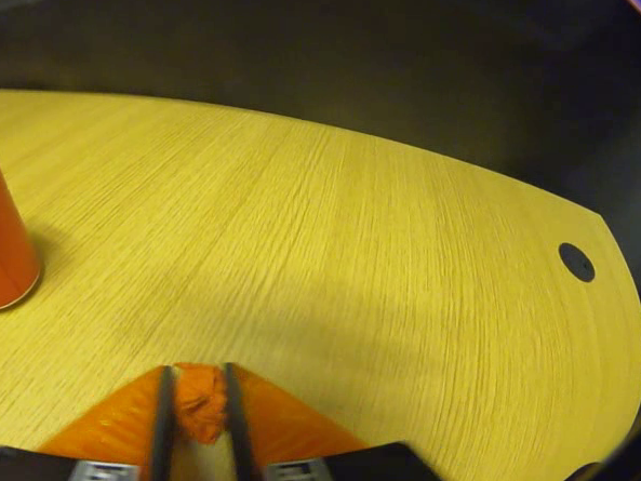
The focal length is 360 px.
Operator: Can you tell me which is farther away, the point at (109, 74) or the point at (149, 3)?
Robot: the point at (109, 74)
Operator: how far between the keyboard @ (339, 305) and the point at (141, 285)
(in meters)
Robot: not in frame
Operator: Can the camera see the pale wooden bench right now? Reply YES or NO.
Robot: YES
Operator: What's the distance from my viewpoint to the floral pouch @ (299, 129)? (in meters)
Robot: not in frame
